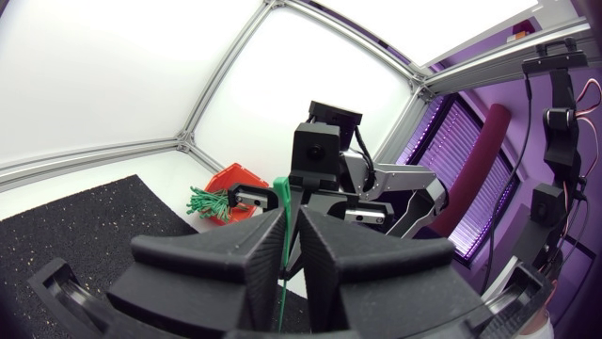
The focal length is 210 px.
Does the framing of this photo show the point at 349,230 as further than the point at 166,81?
No

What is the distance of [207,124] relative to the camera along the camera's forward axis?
2.771ft

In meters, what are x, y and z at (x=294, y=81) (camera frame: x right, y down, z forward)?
(0.010, -0.275, 0.782)

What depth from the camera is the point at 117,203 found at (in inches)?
13.80

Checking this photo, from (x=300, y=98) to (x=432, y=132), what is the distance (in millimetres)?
2229

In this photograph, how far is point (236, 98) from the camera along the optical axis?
2.678 ft

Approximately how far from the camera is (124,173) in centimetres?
46.2

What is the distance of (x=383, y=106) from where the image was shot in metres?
0.757

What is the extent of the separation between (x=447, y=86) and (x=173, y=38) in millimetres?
866

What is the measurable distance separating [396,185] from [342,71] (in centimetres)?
57.4

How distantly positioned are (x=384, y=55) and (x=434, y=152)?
2201mm

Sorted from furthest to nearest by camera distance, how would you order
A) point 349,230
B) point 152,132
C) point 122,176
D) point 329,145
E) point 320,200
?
point 152,132, point 122,176, point 329,145, point 320,200, point 349,230

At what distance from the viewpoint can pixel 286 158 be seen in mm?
825

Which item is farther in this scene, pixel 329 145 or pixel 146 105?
pixel 146 105

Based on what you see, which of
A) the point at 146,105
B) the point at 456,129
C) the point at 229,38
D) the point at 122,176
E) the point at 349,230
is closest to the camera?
the point at 349,230

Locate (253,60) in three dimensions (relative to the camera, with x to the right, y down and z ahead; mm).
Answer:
(-155, -371, 788)

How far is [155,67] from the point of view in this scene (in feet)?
1.584

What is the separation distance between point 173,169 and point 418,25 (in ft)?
2.957

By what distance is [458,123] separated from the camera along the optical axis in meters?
2.195

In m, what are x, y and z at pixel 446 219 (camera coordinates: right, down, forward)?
(1.627, 0.698, 1.746)

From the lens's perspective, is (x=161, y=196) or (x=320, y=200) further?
(x=161, y=196)

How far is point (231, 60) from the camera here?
30.53 inches

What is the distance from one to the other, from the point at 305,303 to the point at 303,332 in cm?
9.8
